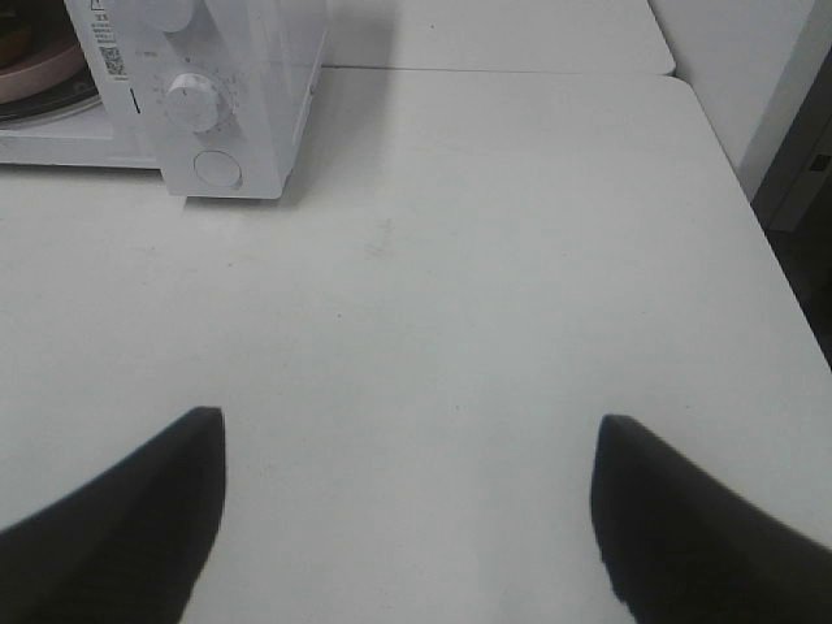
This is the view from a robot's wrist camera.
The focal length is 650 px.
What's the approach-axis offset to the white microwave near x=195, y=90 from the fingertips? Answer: 0.363m
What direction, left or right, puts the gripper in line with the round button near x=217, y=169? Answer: Left
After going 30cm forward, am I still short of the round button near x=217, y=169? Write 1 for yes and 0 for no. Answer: 1
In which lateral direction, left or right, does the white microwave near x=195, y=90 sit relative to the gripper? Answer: Left
